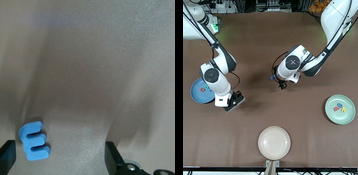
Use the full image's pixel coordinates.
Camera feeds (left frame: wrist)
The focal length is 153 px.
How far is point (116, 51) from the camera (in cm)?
12.9
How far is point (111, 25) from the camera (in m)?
0.126
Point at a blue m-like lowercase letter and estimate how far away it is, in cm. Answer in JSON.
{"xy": [33, 140], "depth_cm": 14.7}
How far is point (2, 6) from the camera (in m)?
0.136
